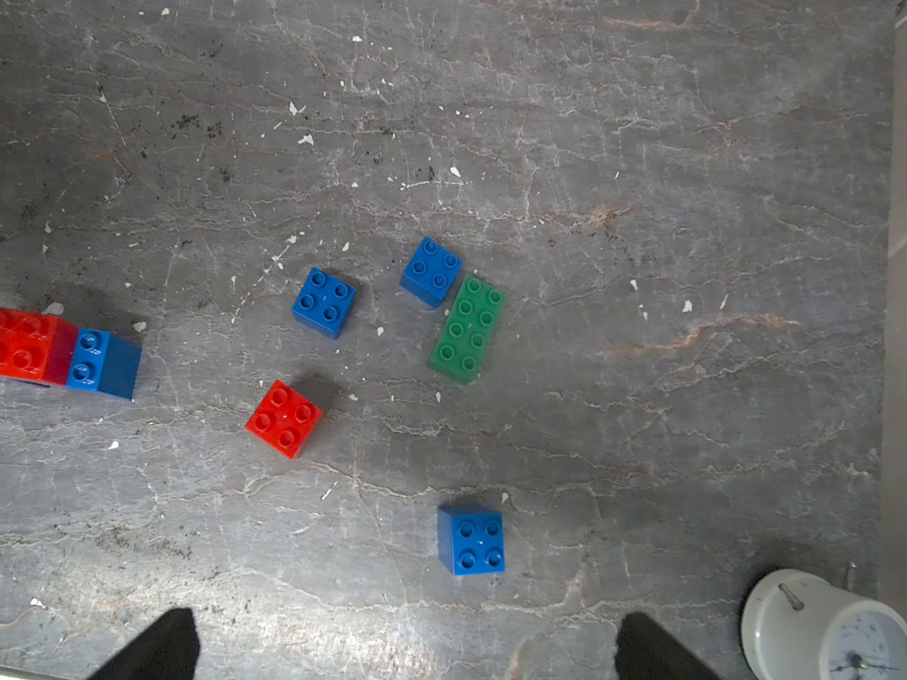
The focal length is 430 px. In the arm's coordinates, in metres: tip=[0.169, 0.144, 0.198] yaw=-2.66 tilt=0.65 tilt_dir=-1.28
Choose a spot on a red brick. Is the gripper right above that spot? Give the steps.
Red brick: at (283, 418)
Where the gripper would land: (372, 522)
Offset right in the image ≈ -0.055 m
Offset up in the image ≈ 0.058 m
Image right, in the arm's axes = (cos(yaw), sin(yaw)) = (cos(-2.66), sin(-2.66)) = (-0.886, -0.463)
Image up, in the arm's axes = (-sin(yaw), cos(yaw)) = (0.463, -0.886)
Move = offset right × image right + offset up × image up = -0.055 × (-0.886, -0.463) + 0.058 × (0.463, -0.886) = (0.076, -0.026) m
Goal = tip + move = (0.169, 0.144) + (0.076, -0.026) = (0.245, 0.118) m
Distance to move = √(0.076² + (-0.026)²) = 0.080 m
Lined up (within 0.02 m)? 0.080 ≥ 0.02, so no
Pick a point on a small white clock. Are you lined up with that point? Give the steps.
Small white clock: at (832, 659)
Where the gripper would land: (372, 522)
Offset right in the image ≈ 0.283 m
Offset up in the image ≈ -0.072 m
Image right, in the arm's axes = (cos(yaw), sin(yaw)) = (cos(-2.66), sin(-2.66)) = (-0.886, -0.463)
Image up, in the arm's axes = (-sin(yaw), cos(yaw)) = (0.463, -0.886)
Move = offset right × image right + offset up × image up = 0.283 × (-0.886, -0.463) + (-0.072) × (0.463, -0.886) = (-0.284, -0.067) m
Goal = tip + move = (0.169, 0.144) + (-0.284, -0.067) = (-0.115, 0.077) m
Distance to move = √((-0.284)² + (-0.067)²) = 0.292 m
Lined up (within 0.02 m)? 0.292 ≥ 0.02, so no
